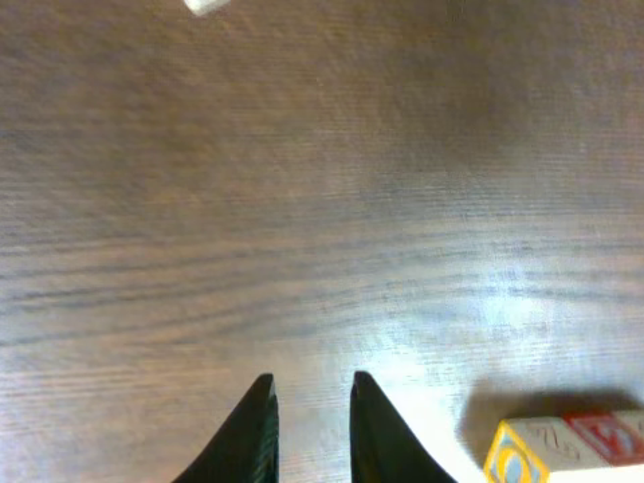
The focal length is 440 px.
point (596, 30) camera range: 141 millimeters
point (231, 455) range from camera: 62 millimeters
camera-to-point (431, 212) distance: 147 millimeters
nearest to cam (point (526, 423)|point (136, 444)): point (136, 444)
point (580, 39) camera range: 141 millimeters
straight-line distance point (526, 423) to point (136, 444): 158 millimeters
